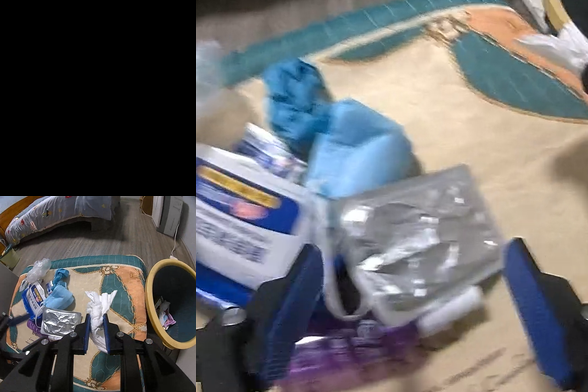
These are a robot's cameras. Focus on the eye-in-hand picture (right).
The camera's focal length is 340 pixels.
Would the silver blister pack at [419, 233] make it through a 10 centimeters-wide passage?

Yes

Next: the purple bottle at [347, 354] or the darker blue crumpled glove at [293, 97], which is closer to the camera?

The purple bottle is in front.

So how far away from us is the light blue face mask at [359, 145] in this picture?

Around 18.2 centimeters.

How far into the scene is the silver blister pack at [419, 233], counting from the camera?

16.9 centimeters from the camera.

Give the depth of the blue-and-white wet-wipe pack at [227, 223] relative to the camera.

The depth is 15.8 centimeters.

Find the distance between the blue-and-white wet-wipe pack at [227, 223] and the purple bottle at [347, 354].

Approximately 9.2 centimeters.

